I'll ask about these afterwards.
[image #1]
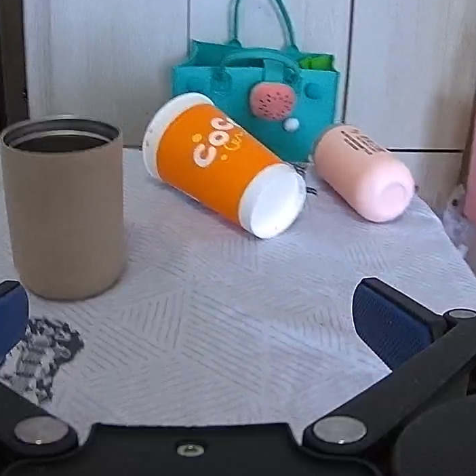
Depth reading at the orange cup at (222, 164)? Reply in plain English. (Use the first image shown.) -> The z-distance from the camera to the orange cup at (222, 164) is 40.3 cm.
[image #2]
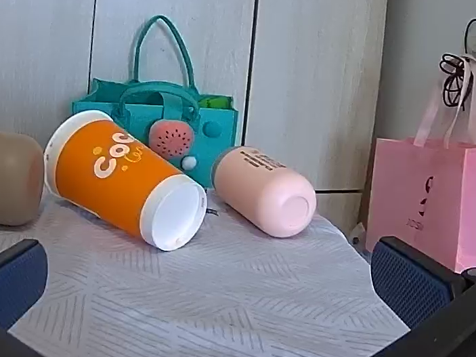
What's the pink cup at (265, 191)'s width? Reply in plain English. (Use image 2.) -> To grasp the pink cup at (265, 191), the gripper must open about 6.0 cm.
